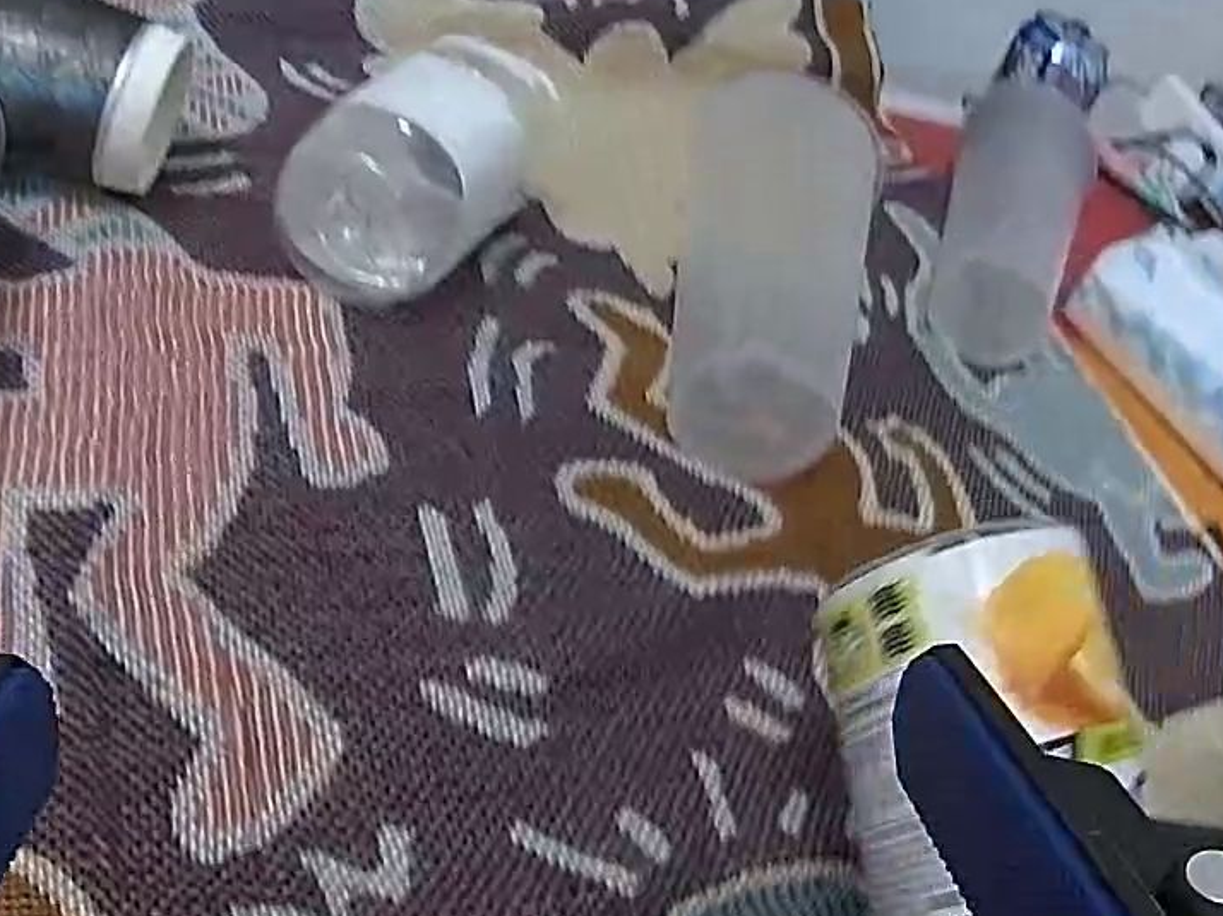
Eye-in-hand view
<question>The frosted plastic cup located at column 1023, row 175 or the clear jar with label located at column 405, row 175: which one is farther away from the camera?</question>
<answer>The frosted plastic cup is more distant.</answer>
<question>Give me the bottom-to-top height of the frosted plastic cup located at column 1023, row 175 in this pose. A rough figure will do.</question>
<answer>Its top is 0.08 m up.</answer>
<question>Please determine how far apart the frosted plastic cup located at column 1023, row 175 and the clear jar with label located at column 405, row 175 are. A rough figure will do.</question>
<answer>Straight line: 0.32 m.</answer>
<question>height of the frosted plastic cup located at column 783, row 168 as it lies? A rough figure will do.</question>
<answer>It's 0.07 m tall.</answer>
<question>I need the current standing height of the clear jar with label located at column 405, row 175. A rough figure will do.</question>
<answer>I'd say 0.06 m.</answer>
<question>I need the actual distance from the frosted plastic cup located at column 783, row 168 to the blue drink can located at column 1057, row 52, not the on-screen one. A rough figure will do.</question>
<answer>It's about 0.30 m.</answer>
